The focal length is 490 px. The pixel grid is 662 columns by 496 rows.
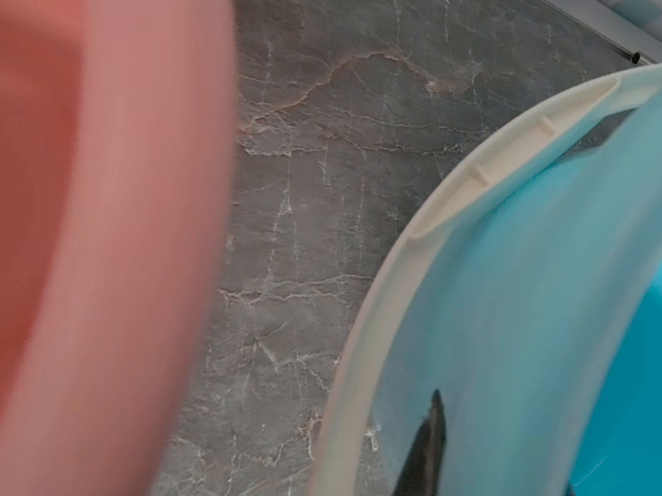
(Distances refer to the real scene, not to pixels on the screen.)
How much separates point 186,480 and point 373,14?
0.691 ft

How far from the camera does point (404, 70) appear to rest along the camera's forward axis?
0.798 feet

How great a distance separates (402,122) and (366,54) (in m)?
0.036

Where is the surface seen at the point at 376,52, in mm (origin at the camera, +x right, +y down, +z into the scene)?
(23, -92, 241)

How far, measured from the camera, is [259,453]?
23.9 centimetres

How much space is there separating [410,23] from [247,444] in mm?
200

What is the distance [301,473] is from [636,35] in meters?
0.302

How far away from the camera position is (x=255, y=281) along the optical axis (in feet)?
0.777

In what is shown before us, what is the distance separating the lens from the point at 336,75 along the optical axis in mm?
239

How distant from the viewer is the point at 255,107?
0.771 ft

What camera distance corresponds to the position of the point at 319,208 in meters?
0.239

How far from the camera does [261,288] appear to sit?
237 millimetres

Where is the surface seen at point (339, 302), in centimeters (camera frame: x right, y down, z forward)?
(0.7, 2.3, 24.1)

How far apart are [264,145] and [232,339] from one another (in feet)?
0.263

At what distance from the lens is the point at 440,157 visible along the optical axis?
24.6 centimetres

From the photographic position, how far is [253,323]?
237mm

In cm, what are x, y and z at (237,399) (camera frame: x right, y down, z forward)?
(-3.5, 5.9, 23.7)
